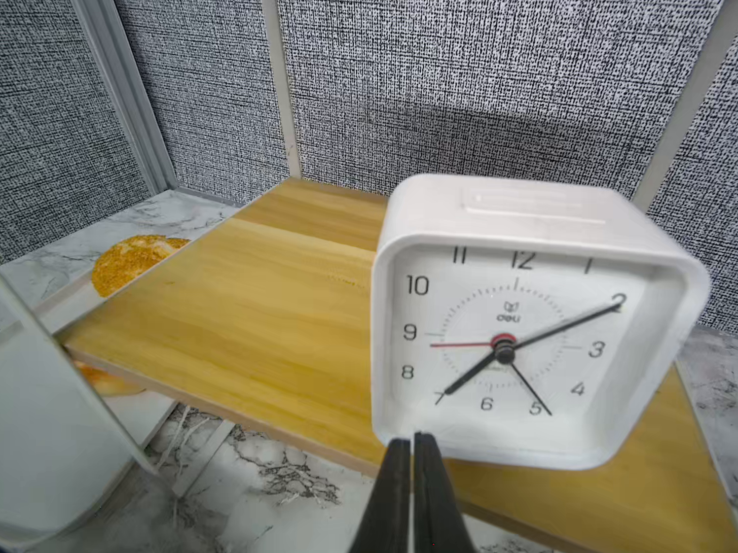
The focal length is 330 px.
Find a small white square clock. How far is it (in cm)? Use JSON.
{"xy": [540, 299], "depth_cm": 9.7}
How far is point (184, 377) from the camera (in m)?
0.15
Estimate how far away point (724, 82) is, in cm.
33.8
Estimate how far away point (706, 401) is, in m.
0.34
